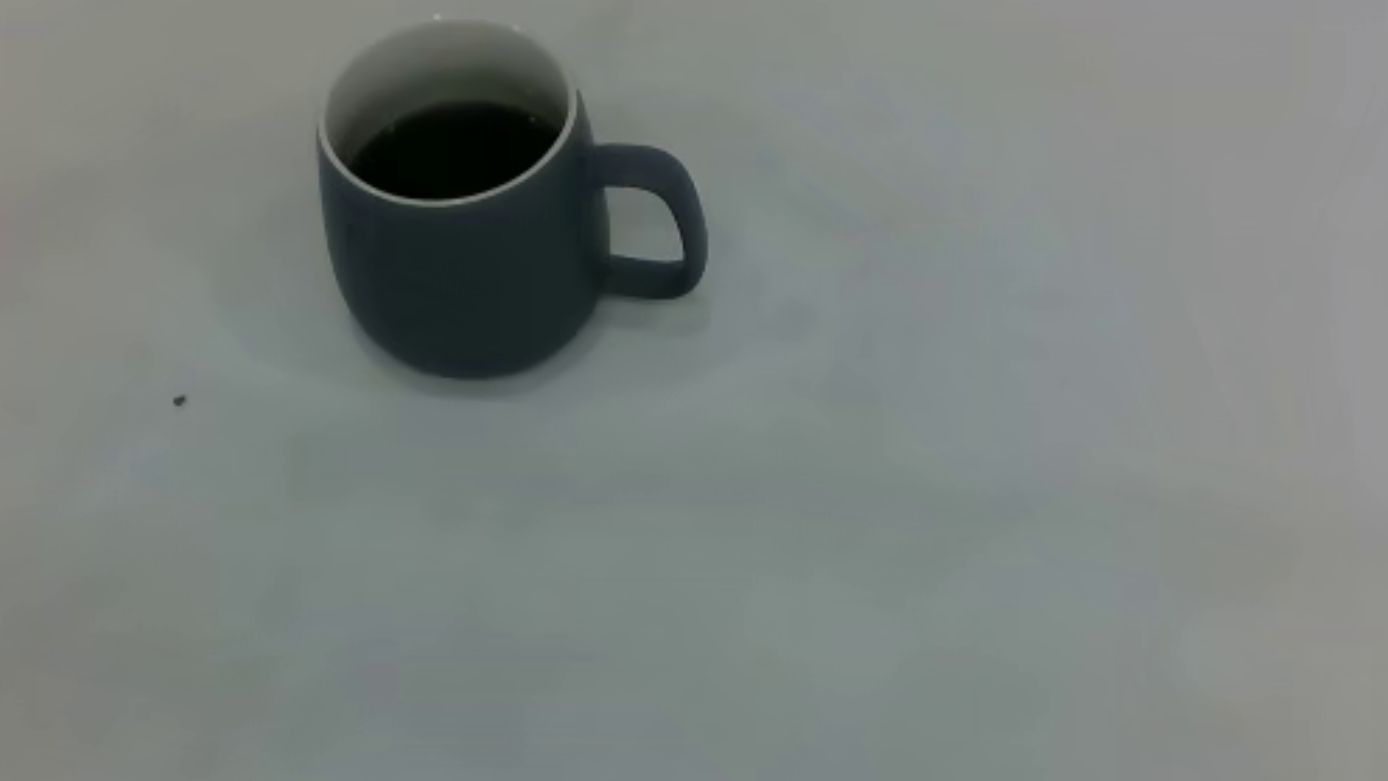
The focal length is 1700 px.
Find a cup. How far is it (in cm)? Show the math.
Position in the image: (474, 281)
Edges: (417, 29), (567, 342)
Span in the image = sqrt((567 - 417)**2 + (342 - 29)**2) = 347 px
Physical span ~ 11.3 cm
Depth = focal length * physical span / span in the image = 1700 * 11.3 / 347 = 55.4 cm
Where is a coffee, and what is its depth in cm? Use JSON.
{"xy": [454, 149], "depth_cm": 57.5}
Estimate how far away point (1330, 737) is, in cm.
51.1
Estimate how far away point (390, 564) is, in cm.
55.8
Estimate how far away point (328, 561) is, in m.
0.560
